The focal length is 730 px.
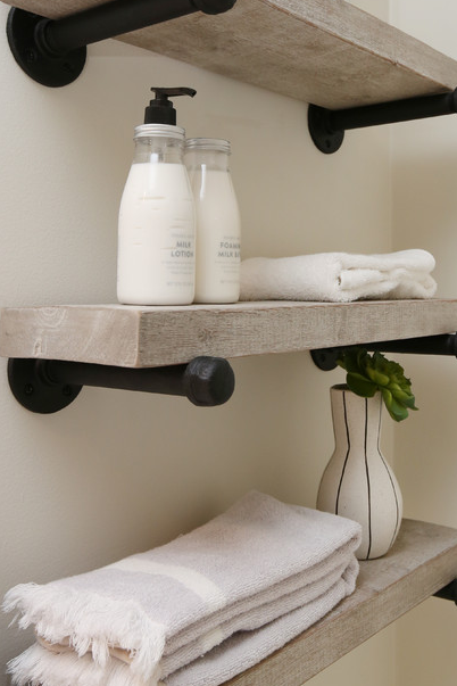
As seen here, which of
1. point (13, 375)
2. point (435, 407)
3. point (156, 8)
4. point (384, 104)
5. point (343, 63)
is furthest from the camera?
point (435, 407)

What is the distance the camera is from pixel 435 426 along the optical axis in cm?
114

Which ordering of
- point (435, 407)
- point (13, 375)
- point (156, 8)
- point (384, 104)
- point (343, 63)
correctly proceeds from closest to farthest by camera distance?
point (156, 8)
point (13, 375)
point (343, 63)
point (384, 104)
point (435, 407)

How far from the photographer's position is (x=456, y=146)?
1.09 metres

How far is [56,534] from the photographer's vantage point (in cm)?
69

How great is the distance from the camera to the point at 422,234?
1.14 m

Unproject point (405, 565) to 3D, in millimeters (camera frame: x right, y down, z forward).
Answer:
(202, 253, 842)

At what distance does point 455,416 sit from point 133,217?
71 cm

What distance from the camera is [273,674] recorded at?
624 mm

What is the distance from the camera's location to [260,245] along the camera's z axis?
3.00 feet

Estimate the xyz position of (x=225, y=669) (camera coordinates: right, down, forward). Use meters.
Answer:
(0.00, 0.25, 0.58)

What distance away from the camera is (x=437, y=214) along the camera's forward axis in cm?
112

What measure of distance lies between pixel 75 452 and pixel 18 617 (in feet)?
0.47

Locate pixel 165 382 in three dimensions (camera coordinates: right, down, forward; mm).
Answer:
(-45, 28, 538)

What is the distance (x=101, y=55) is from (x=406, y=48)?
1.12 ft

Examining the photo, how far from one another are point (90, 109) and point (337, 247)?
0.47m

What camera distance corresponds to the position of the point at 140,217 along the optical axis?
1.88ft

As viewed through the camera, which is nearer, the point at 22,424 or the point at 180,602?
the point at 180,602

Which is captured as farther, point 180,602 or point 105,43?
point 105,43

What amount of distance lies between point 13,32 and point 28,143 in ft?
0.31

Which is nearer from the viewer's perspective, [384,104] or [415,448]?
[384,104]

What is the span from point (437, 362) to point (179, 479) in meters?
0.51

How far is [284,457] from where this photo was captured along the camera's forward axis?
0.97m
